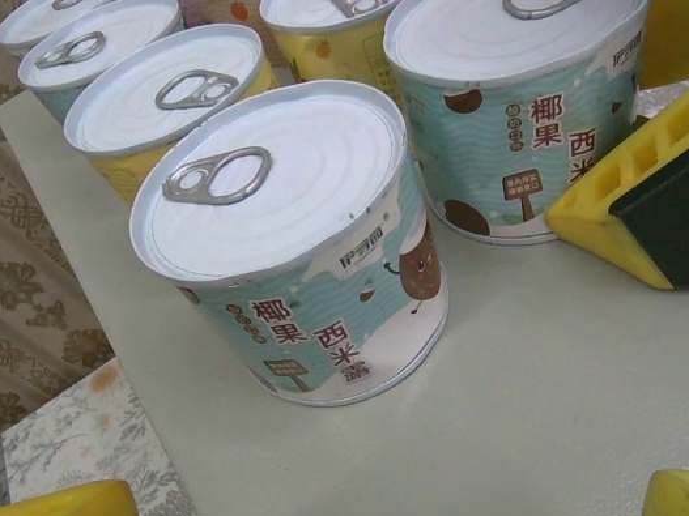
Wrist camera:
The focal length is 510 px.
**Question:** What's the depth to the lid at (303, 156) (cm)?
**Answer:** around 13 cm

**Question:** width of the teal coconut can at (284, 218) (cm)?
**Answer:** around 6 cm

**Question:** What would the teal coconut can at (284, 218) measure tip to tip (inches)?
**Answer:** around 4 in

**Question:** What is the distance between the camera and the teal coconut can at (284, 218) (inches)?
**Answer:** around 5 in

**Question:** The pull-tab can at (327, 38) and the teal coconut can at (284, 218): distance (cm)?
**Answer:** around 9 cm

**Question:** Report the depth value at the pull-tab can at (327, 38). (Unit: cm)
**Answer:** around 17 cm

